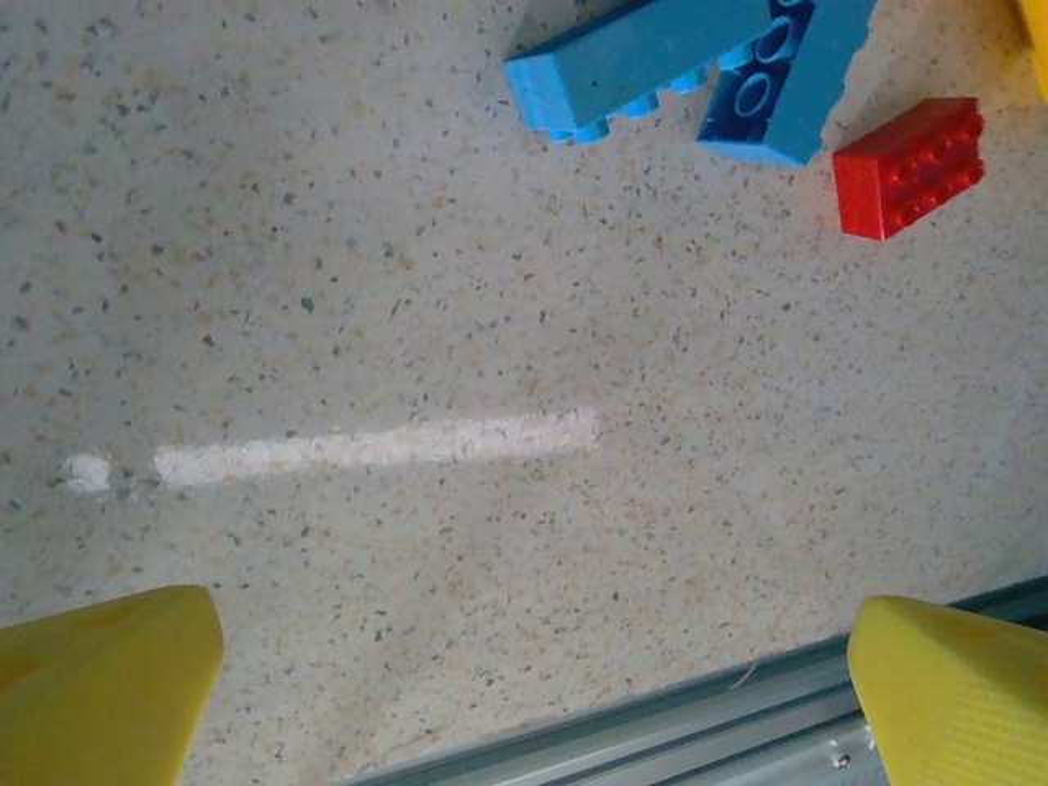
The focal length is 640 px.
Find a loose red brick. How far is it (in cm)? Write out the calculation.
Pixel: (909, 164)
Edge pixels: (884, 123), (935, 209)
Size in pixels = √((935 - 884)² + (209 - 123)²) = 100 px
Real size ≈ 3.6 cm
Depth = focal length × real size / size in pixels = 640 × 3.6 / 100 = 23.0 cm
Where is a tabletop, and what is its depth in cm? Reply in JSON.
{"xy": [410, 295], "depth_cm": 18.8}
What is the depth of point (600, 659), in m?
0.28
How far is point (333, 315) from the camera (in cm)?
18.2
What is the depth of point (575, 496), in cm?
24.2
